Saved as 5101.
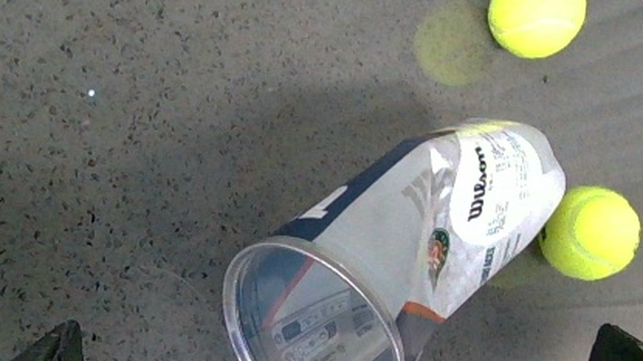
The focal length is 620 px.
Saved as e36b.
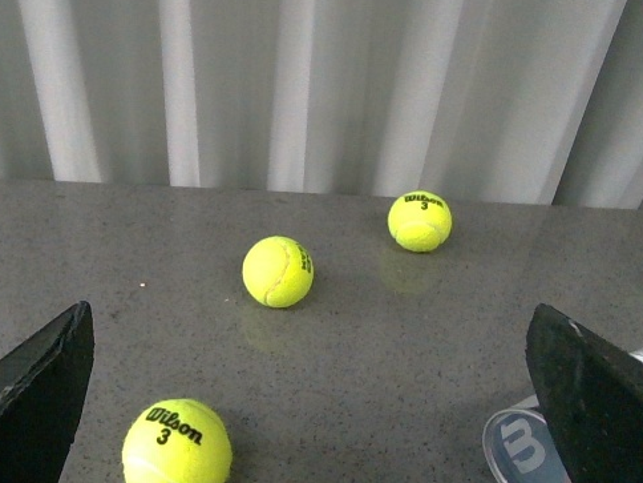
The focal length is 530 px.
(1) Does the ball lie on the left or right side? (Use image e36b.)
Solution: Left.
